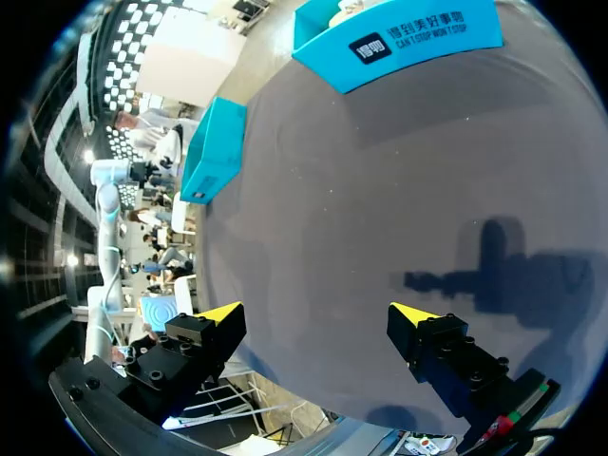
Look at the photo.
Operator: Of the point at <205, 272> and the point at <299, 85>, which has the smaller depth? Answer in a sentence.
Robot: Between the point at <205, 272> and the point at <299, 85>, the one more in the foreground is the point at <299, 85>.
Operator: Of the point at <318, 323> and the point at <247, 86>, which has the smaller depth? Answer in a sentence.
Robot: Between the point at <318, 323> and the point at <247, 86>, the one more in the foreground is the point at <318, 323>.
Operator: Of the point at <220, 288> and the point at <170, 99>, which has the smaller depth? Answer in a sentence.
Robot: Between the point at <220, 288> and the point at <170, 99>, the one more in the foreground is the point at <220, 288>.
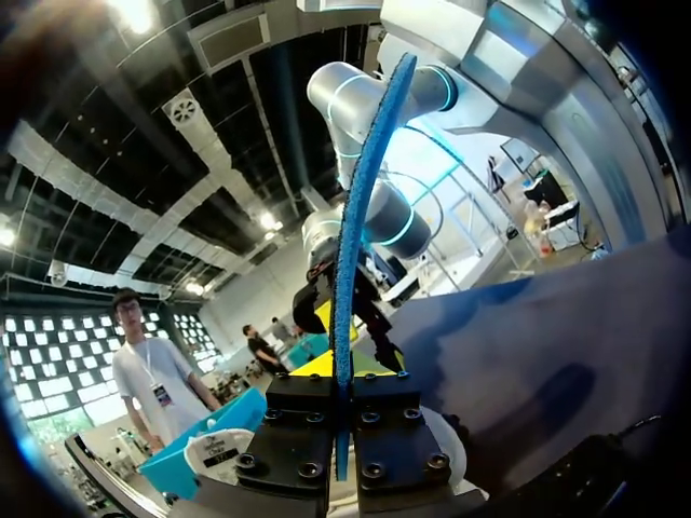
Operator: Of the point at <464, 150> and the point at <151, 322>, which has the smaller depth? Answer in a sentence.
Robot: Between the point at <464, 150> and the point at <151, 322>, the one more in the foreground is the point at <464, 150>.
Operator: Of the point at <447, 227> and the point at <224, 267>, which has the smaller depth? Answer in a sentence.
Robot: Between the point at <447, 227> and the point at <224, 267>, the one more in the foreground is the point at <447, 227>.
Operator: Of the point at <151, 308> and the point at <519, 183>, which has the smaller depth? Answer in a sentence.
Robot: Between the point at <151, 308> and the point at <519, 183>, the one more in the foreground is the point at <519, 183>.
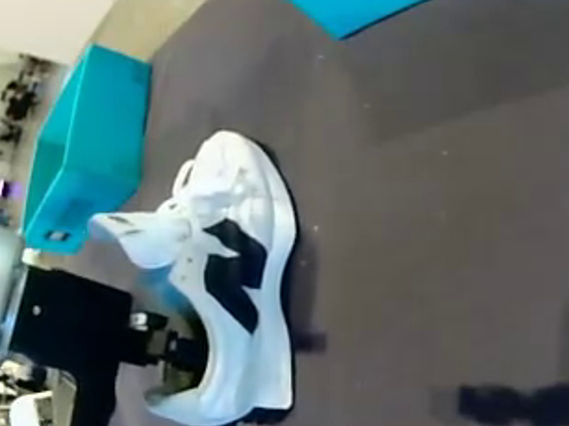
Operator: Of the point at <89, 106> and the point at <473, 241>, which has the smaller depth? Answer in a sentence.
Robot: Between the point at <89, 106> and the point at <473, 241>, the one more in the foreground is the point at <473, 241>.
Operator: Of the point at <204, 69> and the point at <45, 300>, which has the smaller depth? Answer in a sentence.
Robot: Between the point at <204, 69> and the point at <45, 300>, the one more in the foreground is the point at <45, 300>.
Operator: Of the point at <551, 106> and the point at <347, 128>, which has the smaller depth? Answer in a sentence.
Robot: Between the point at <551, 106> and the point at <347, 128>, the one more in the foreground is the point at <551, 106>.
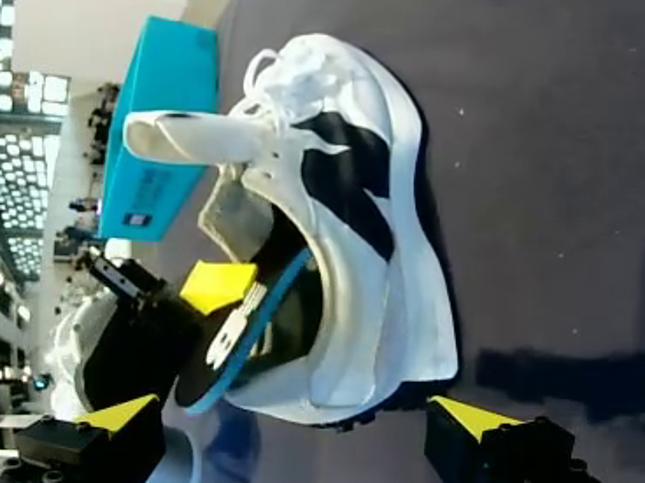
Operator: Of the point at <0, 126> and the point at <565, 405>, which has the smaller depth? Answer in a sentence.
Robot: Between the point at <0, 126> and the point at <565, 405>, the one more in the foreground is the point at <565, 405>.
Operator: Of the point at <577, 58> and the point at <104, 100>, which has the smaller depth? Answer in a sentence.
Robot: Between the point at <577, 58> and the point at <104, 100>, the one more in the foreground is the point at <577, 58>.
Operator: Of the point at <63, 23> and the point at <510, 347>, which has the smaller depth? Answer in a sentence.
Robot: Between the point at <63, 23> and the point at <510, 347>, the one more in the foreground is the point at <510, 347>.
